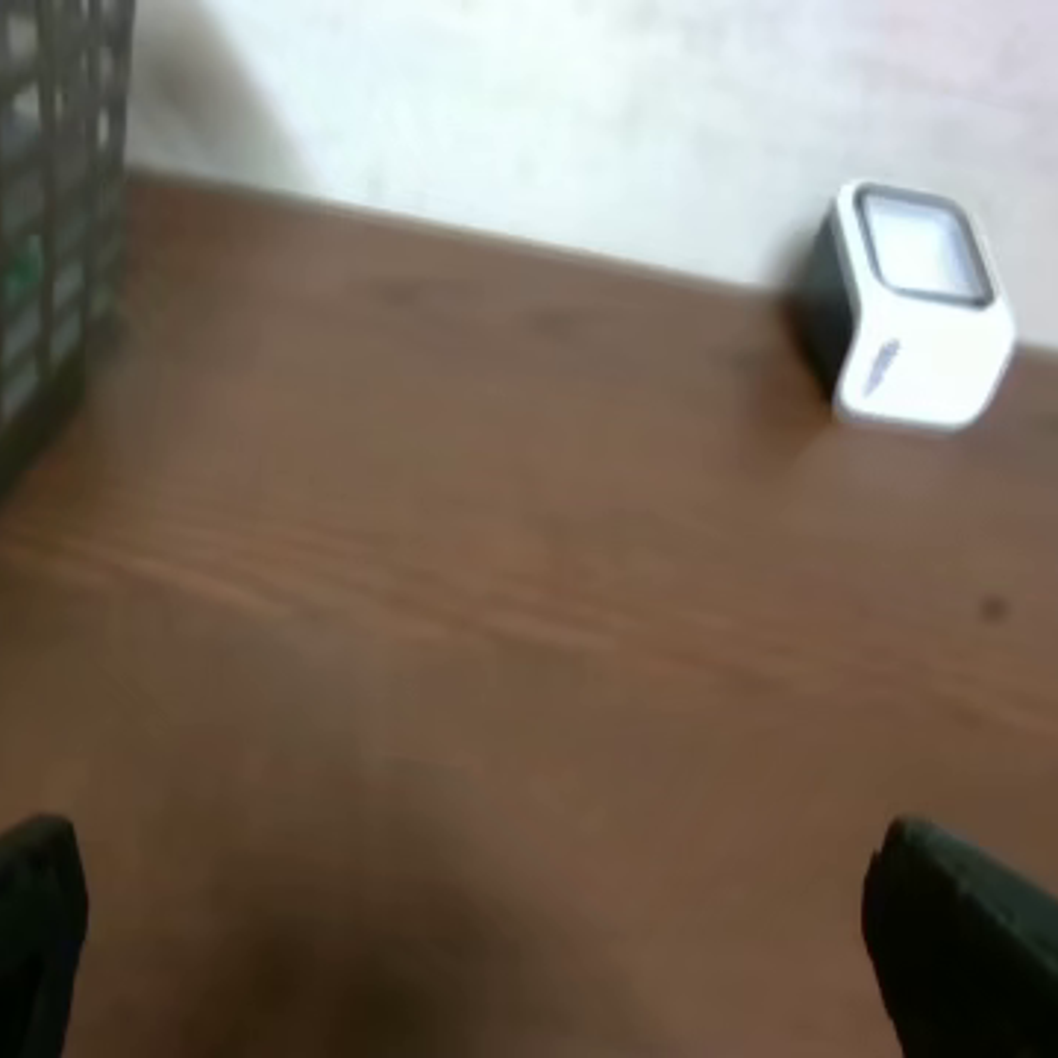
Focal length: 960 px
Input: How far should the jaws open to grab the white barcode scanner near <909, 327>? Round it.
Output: I'd estimate 0.12 m.
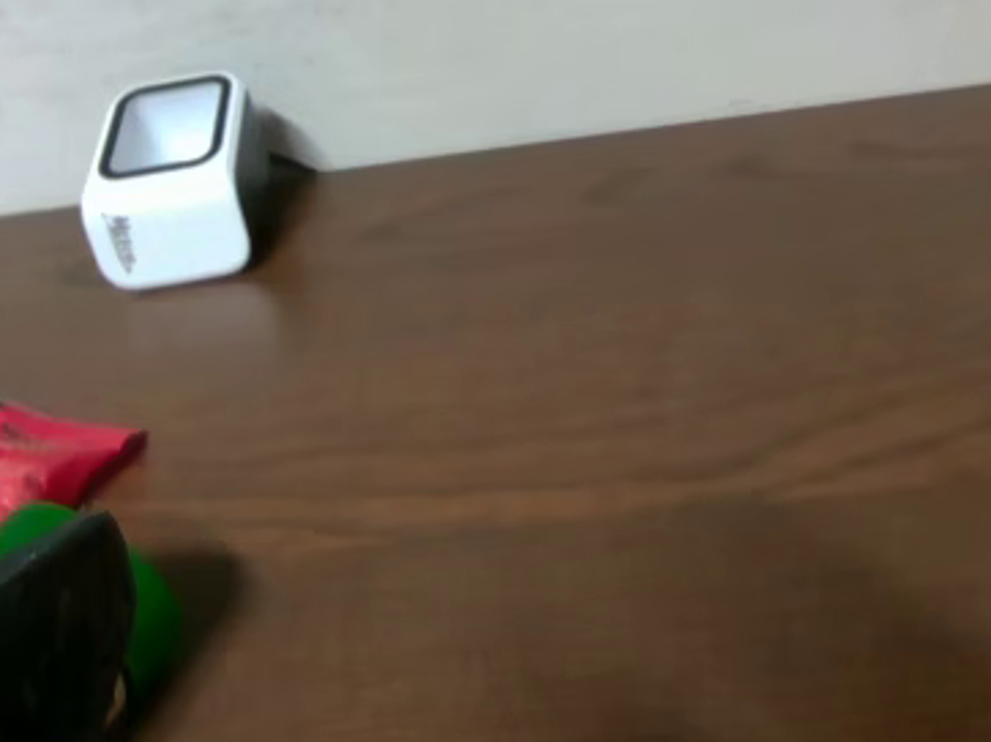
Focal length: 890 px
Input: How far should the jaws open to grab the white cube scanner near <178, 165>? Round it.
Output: I'd estimate 0.10 m.
